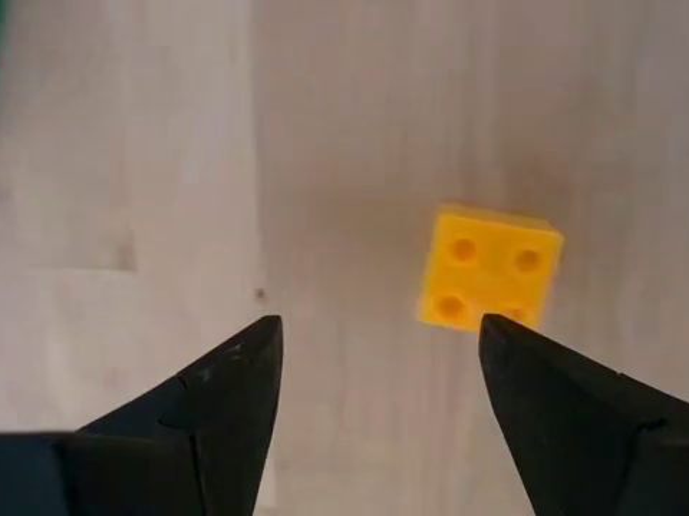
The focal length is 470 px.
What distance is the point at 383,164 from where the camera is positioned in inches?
5.47

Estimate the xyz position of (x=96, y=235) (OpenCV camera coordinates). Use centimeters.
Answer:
(-8.7, -0.8, 16.3)

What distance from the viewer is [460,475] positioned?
0.161 meters

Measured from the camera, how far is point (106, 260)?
0.164m

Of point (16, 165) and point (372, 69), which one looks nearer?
point (372, 69)

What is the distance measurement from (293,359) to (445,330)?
0.053 metres

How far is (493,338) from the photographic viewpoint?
0.334 feet

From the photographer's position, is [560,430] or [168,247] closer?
[560,430]

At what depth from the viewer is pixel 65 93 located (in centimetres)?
15.1

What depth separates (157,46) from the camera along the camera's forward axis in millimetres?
142

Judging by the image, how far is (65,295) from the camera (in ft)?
0.564

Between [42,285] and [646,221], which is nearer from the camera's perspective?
[646,221]

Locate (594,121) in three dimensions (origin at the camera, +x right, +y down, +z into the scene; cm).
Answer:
(6.8, -3.7, 12.6)

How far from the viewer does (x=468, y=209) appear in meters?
0.132

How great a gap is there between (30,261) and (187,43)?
0.329ft

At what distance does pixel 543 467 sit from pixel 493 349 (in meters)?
0.027

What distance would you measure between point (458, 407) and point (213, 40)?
139 millimetres
